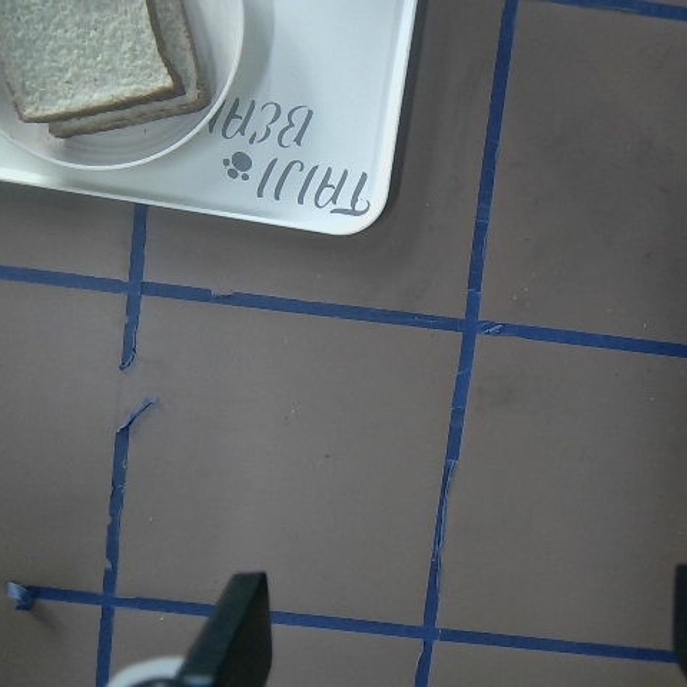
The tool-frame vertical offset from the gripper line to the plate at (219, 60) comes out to 8.7 inches up.
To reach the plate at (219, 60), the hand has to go left.
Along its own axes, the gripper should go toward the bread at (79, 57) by 9.0 inches left and 8.2 inches up.
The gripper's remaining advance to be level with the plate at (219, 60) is 13.0 inches.
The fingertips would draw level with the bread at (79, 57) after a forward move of 11.2 inches.
